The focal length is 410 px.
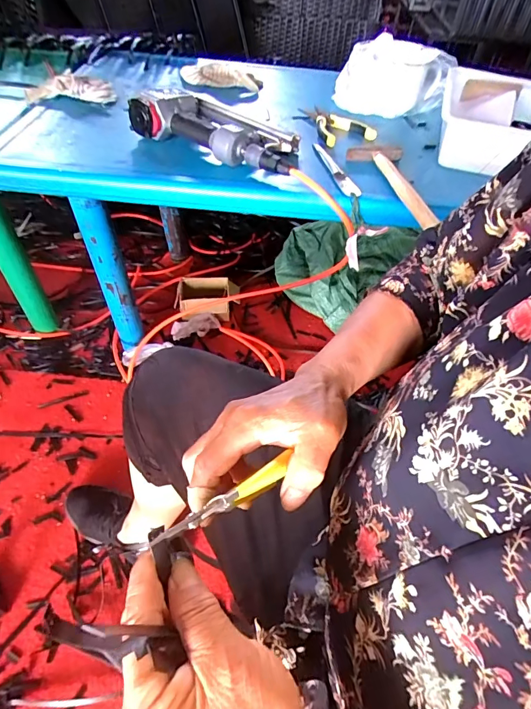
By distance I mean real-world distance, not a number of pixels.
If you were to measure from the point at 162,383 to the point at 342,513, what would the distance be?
236 mm

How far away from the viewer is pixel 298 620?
10.91 inches

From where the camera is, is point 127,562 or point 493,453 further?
point 127,562

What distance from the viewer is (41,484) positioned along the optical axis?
31.90 inches

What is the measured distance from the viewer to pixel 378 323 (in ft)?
1.077

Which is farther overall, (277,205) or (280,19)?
(280,19)

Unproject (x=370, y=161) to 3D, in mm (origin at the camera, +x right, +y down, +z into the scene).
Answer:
(173, -320, 675)

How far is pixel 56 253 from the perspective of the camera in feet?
4.473

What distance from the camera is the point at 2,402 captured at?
92.4 cm

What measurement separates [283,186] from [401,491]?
1.691ft

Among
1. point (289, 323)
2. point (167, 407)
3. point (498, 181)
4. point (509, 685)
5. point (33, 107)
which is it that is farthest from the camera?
point (289, 323)

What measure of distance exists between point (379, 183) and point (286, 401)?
19.47 inches

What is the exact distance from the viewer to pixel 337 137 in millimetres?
726

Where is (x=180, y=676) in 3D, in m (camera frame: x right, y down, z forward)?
(-0.035, 0.133, 0.168)

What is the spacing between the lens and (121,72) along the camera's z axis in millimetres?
952

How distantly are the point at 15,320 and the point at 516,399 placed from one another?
1.245 metres

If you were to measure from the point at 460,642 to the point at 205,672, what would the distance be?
10.8 cm

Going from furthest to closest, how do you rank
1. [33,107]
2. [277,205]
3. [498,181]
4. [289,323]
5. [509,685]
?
[289,323]
[33,107]
[277,205]
[498,181]
[509,685]

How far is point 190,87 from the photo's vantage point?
0.920 meters

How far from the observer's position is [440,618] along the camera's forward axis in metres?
0.182

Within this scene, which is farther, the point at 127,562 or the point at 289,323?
the point at 289,323

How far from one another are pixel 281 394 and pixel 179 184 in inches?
18.40

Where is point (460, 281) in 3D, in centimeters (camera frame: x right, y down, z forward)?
(14.9, -5.6, 31.3)
